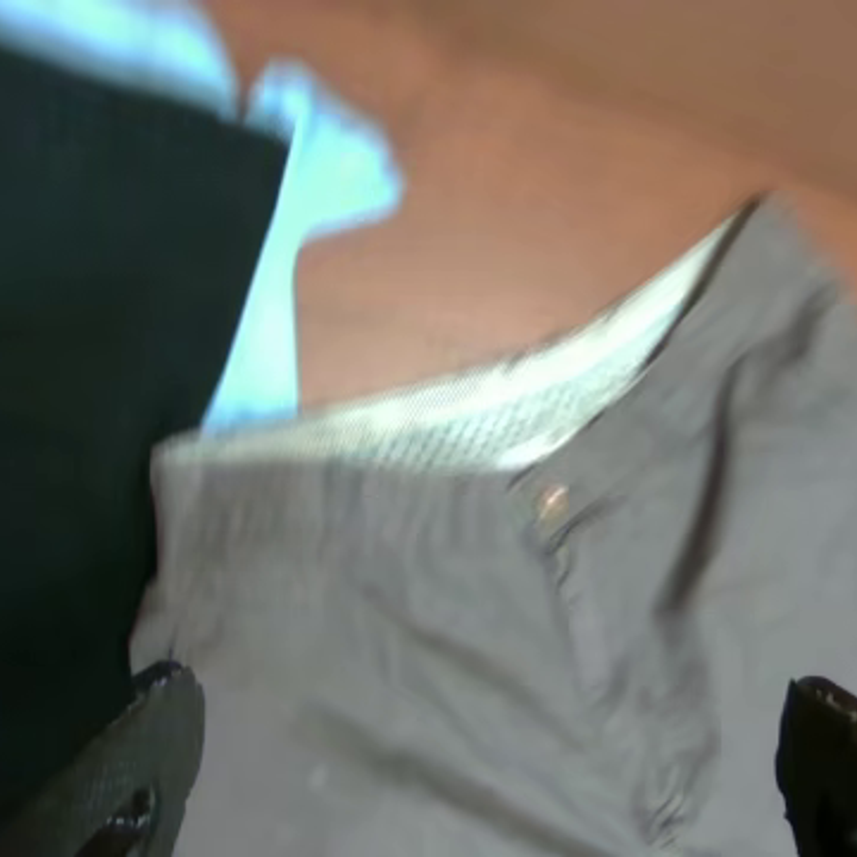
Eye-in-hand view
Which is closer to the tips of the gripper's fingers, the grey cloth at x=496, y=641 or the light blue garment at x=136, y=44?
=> The grey cloth
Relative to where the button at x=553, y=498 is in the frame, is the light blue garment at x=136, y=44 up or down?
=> Up
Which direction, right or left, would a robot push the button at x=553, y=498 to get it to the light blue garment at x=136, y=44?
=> Left
